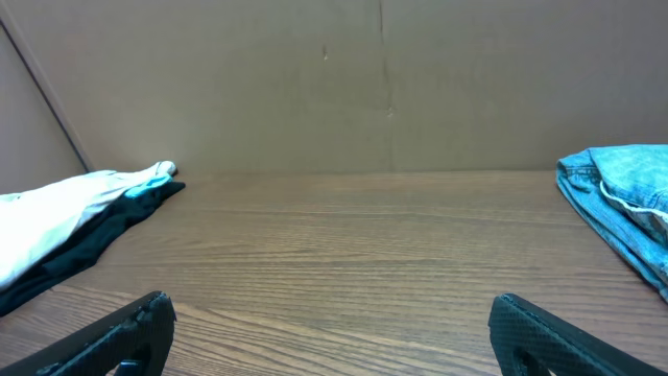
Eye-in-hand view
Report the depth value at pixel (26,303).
Around 442 millimetres.
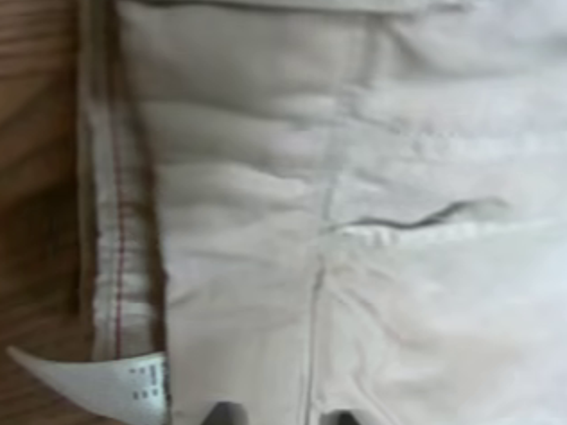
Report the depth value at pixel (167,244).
Around 195 millimetres.
